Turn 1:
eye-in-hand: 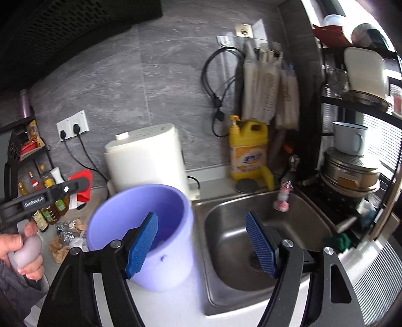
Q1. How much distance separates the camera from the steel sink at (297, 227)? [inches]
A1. 17.9 inches

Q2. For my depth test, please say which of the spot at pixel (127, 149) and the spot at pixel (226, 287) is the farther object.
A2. The spot at pixel (127, 149)

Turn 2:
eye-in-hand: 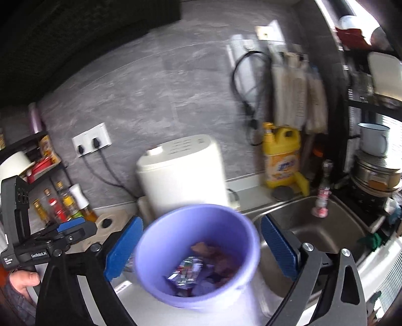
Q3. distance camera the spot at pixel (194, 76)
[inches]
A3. 16.8 inches

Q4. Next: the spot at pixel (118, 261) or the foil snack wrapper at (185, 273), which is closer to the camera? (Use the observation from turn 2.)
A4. The spot at pixel (118, 261)

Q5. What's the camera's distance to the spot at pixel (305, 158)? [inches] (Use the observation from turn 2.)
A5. 20.0 inches

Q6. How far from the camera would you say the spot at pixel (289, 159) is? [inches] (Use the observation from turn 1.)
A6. 17.5 inches

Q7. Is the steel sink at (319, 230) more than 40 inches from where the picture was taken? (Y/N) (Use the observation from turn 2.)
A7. N

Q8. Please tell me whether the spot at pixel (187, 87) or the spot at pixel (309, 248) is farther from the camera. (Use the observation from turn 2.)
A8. The spot at pixel (187, 87)

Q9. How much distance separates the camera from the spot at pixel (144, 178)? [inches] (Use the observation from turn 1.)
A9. 13.6 inches

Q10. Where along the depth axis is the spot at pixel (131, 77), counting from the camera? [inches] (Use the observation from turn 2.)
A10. 15.9 inches

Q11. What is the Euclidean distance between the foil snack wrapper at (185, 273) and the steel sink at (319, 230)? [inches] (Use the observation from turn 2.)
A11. 20.2 inches

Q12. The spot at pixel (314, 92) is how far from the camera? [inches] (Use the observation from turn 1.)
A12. 14.9 inches

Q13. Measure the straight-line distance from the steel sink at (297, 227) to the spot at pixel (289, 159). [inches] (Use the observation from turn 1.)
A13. 9.6 inches

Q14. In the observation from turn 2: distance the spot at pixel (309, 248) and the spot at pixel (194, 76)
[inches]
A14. 20.1 inches

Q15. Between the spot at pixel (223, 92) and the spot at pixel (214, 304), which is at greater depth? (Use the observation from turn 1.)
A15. The spot at pixel (223, 92)

